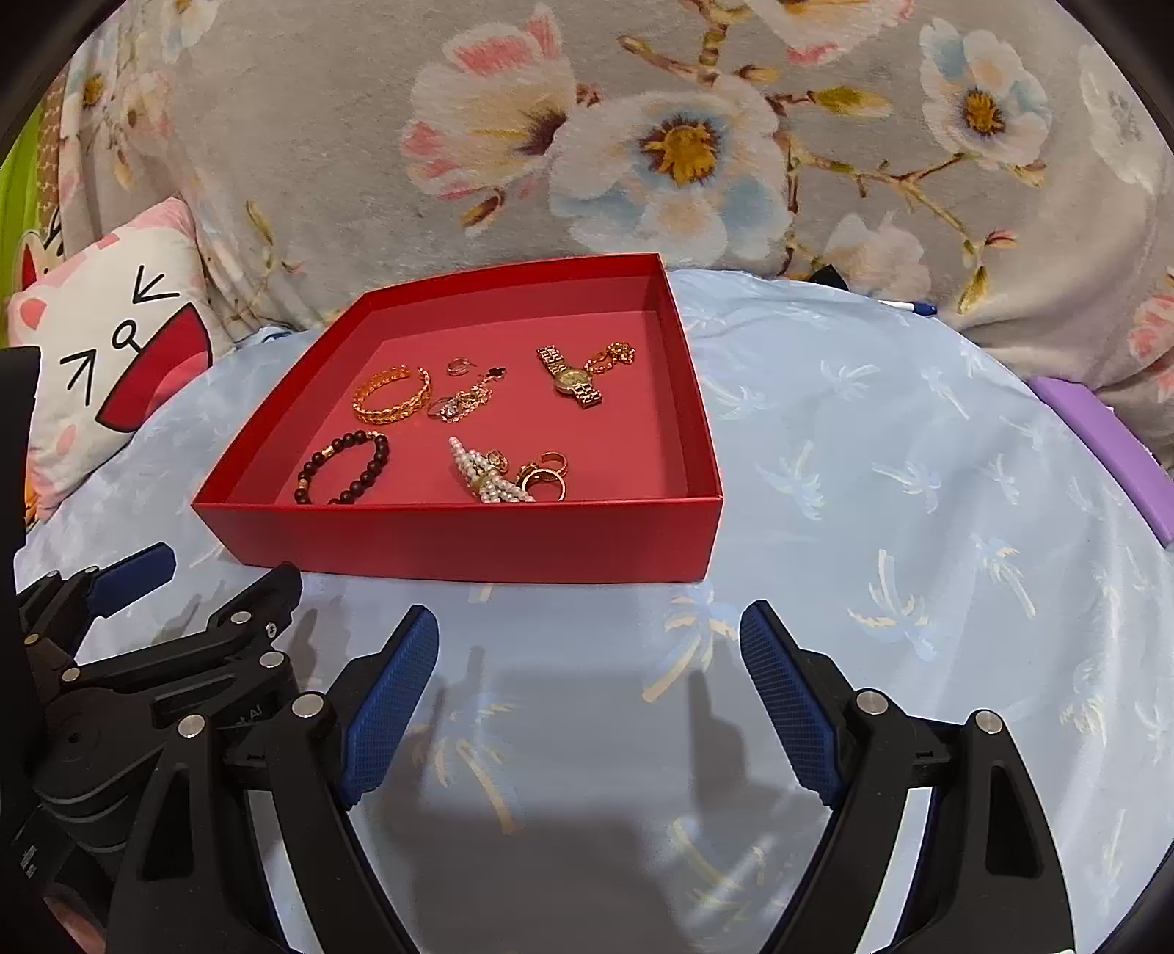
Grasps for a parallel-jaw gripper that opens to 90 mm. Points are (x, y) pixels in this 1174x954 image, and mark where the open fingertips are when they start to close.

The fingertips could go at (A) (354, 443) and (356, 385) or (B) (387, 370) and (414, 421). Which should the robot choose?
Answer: B

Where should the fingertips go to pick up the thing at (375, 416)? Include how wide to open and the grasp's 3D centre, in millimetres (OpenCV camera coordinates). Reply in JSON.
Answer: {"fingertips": [[343, 421], [445, 389]], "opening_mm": 74, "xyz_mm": [-130, -58, 276]}

